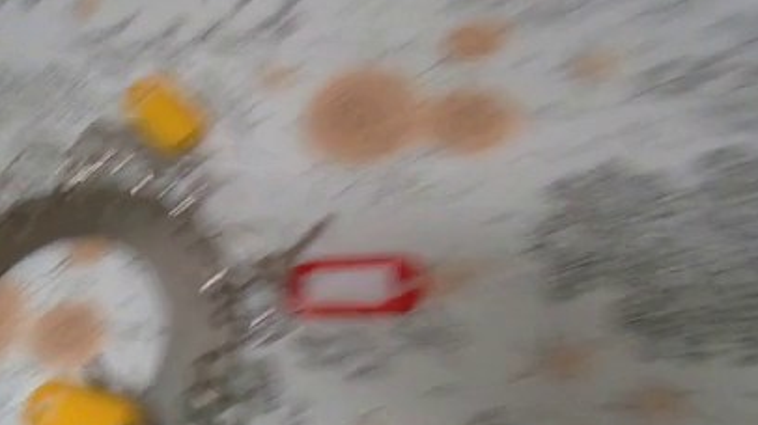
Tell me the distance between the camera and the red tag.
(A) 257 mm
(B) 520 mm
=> A
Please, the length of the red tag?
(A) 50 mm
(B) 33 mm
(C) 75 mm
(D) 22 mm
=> A
